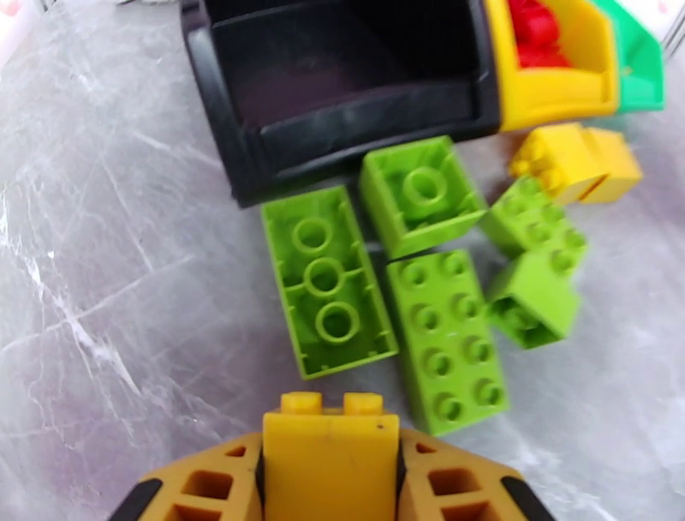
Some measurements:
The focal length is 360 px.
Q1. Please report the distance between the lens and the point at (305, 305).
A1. approximately 12.2 centimetres

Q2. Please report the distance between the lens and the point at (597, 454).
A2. approximately 11.9 centimetres

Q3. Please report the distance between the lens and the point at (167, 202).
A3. approximately 15.3 centimetres

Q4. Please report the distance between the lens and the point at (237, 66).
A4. approximately 18.0 centimetres

